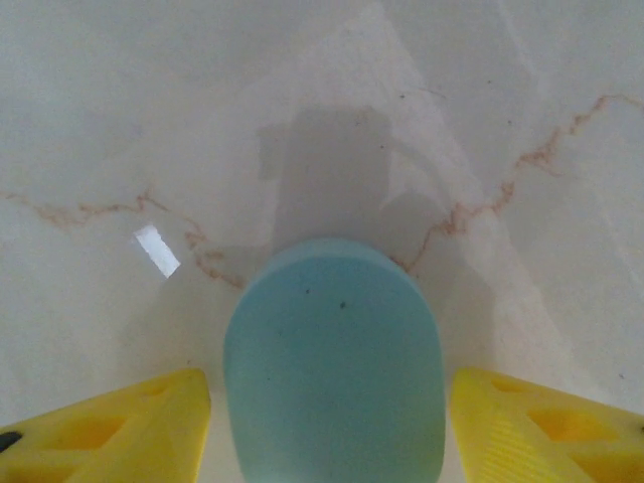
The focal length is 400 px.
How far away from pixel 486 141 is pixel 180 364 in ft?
0.291

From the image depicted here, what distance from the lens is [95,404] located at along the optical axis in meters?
0.072

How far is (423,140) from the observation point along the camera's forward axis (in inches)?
3.42

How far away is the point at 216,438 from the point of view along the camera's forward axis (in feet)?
0.329

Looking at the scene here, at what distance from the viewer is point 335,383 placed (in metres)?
0.069

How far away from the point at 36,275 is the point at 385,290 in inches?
3.20

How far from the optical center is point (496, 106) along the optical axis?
0.085m

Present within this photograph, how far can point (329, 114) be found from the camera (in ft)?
0.281

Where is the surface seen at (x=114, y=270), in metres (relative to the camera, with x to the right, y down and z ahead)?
(-0.049, 0.007, 0.092)

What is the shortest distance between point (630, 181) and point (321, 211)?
70 mm

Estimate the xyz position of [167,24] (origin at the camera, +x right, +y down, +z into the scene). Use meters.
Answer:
(-0.032, -0.045, 0.082)

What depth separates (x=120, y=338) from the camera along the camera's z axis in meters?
0.095

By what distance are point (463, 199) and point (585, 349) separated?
4.9cm

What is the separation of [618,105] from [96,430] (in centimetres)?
12.2

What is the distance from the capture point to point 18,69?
0.274 feet

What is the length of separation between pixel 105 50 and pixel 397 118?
64mm

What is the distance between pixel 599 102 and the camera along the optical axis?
85 millimetres

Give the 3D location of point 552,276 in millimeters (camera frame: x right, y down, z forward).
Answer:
(54, 9, 93)
